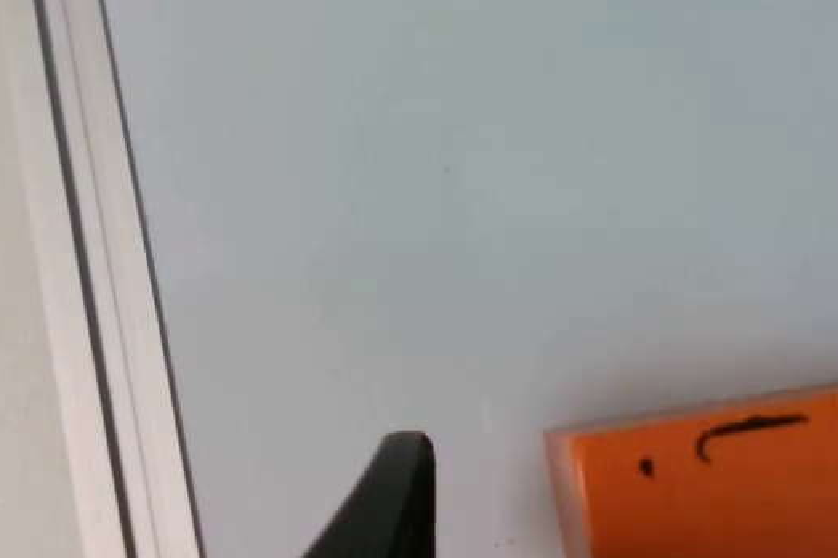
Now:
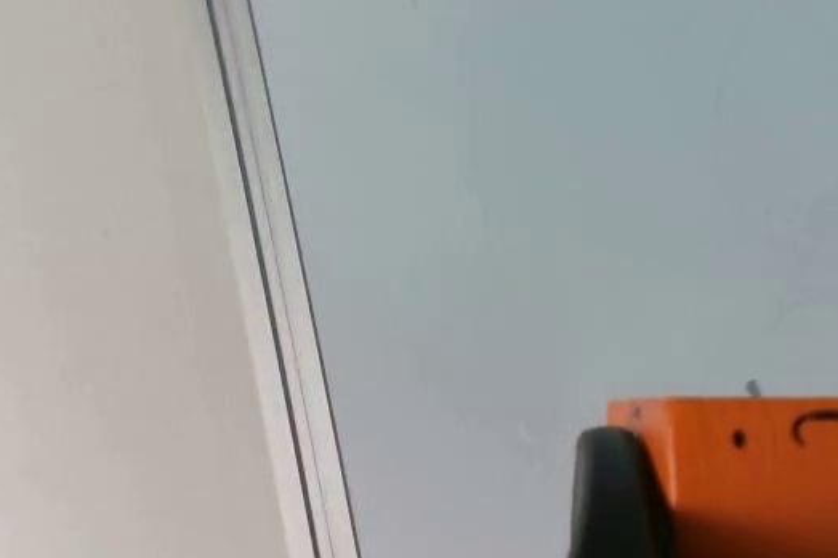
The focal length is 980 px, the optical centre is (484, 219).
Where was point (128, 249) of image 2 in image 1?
out of view
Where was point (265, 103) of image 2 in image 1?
[101, 15]
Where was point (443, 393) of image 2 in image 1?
hidden
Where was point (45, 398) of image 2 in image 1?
out of view
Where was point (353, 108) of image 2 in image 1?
[238, 22]
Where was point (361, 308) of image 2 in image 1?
[251, 333]
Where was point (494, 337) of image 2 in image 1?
[459, 377]
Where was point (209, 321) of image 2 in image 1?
[16, 354]
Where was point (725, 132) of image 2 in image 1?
[812, 58]
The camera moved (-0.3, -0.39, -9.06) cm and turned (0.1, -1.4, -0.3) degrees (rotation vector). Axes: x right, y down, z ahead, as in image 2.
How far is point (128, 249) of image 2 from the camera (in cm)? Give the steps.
Same point in image 1: out of view, so can't triangulate
Depth ≈ 26.6 cm
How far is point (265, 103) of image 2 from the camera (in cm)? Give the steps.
Same point in image 1: (101, 15)
Lens distortion: small
Without the rotation = (101, 15) rotated by (-0.1, 1.4, 0.3) degrees = (130, 17)
Disparity in x = 130 − 265 = -135 px
Pixels from centre = 130 − 484 = -354 px
Depth = (focal length × move right − pixels from centre × move ahead) / disparity = (980 × (-0.3) − (-354) × (-9.06)) / (-135) = (-294 − 3207.24) / (-135) = -3501.24 / (-135) = 25.9 cm
